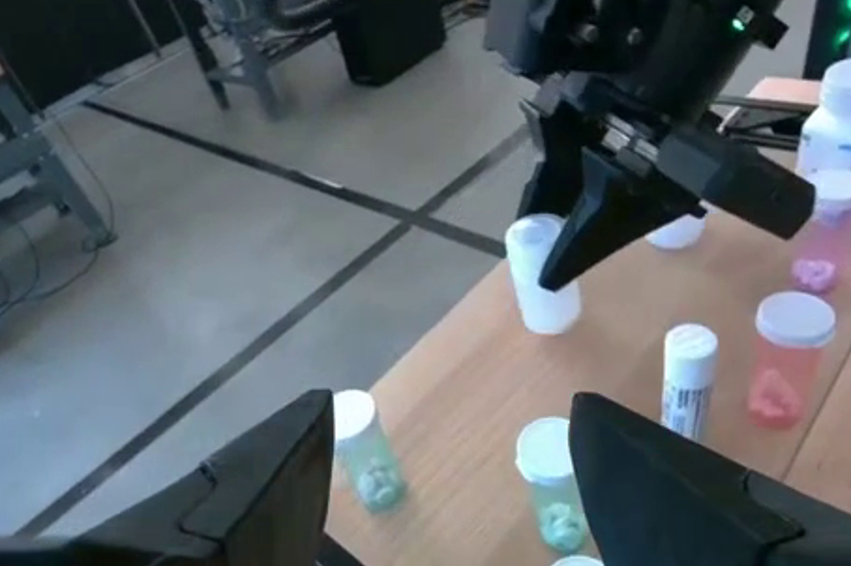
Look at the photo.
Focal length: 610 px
To get my fingers lined up with the small pink bottle at pixel (x=793, y=321), which way and how far do I move sideways (centimetres)? Leave out the unit. Positive means right.
+14.0

How far ahead, along the approach direction, is the small pink bottle at pixel (x=793, y=321) from the gripper fingers (centimetres)? Leave out the unit.
12.5

